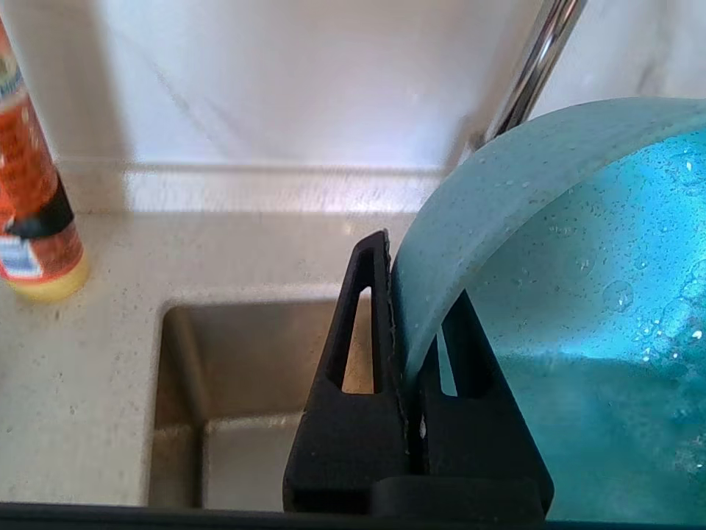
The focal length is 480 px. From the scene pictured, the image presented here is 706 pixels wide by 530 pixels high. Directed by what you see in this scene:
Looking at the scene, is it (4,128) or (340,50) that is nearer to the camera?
(4,128)

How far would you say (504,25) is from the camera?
15.93 inches

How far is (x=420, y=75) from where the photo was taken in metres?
0.42

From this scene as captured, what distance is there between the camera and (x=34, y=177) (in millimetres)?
291

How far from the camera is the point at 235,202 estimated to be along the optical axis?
456mm

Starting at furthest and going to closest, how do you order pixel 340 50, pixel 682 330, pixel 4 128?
pixel 340 50 → pixel 4 128 → pixel 682 330

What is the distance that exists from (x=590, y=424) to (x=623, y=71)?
43.0cm

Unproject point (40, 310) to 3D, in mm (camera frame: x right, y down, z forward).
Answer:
(-228, 33, 342)

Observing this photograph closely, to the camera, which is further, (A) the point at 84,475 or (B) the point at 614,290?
(A) the point at 84,475

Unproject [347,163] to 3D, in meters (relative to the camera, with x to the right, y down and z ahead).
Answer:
(-0.005, -0.100, 0.469)

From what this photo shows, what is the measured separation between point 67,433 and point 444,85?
1.299 feet

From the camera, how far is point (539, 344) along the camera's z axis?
0.573 feet

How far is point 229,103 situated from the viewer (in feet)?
1.32

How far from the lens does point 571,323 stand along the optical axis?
0.567 feet

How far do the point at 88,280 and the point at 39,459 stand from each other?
14.5 cm

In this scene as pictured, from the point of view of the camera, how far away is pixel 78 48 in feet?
1.16

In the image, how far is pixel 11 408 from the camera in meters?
0.29

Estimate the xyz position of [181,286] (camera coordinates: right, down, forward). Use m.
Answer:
(-0.137, 0.017, 0.378)

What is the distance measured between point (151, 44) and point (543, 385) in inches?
14.18

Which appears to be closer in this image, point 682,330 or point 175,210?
point 682,330

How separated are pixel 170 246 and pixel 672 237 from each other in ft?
1.21

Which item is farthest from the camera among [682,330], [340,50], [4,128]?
[340,50]

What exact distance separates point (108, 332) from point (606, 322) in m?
0.31
